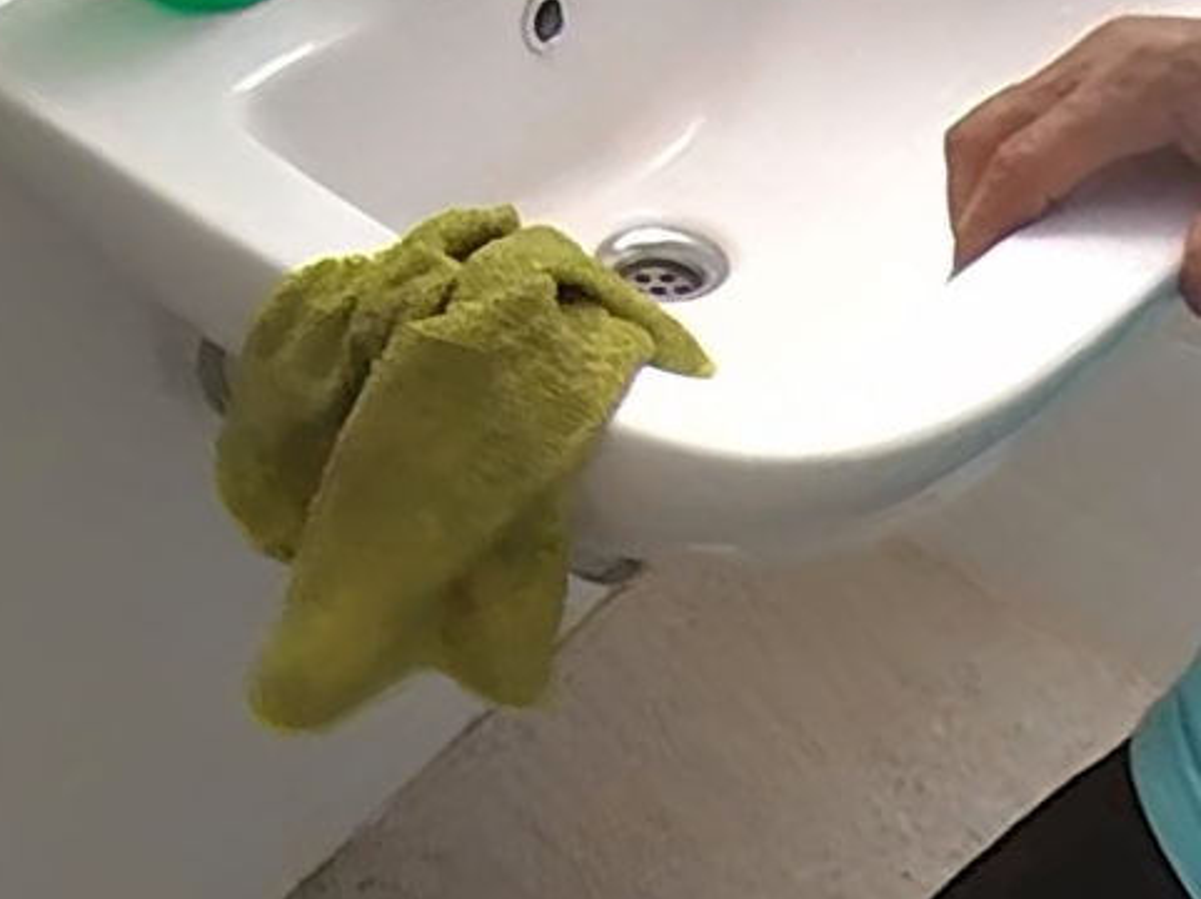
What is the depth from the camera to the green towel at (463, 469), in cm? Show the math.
Edges: (493, 206), (493, 705)
Physical size across the view: about 13.8 cm
Size in pixels = 705 - 206 = 499 px
Focal length: about 1400 px
Depth = focal length * physical size / size in pixels = 1400 * 13.8 / 499 = 38.7 cm
